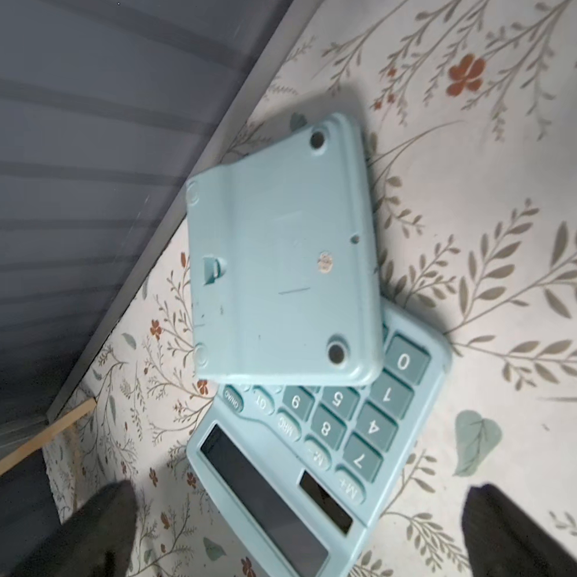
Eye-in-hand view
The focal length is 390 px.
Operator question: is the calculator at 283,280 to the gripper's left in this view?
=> Yes
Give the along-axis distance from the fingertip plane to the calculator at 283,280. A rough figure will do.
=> About 11 cm.
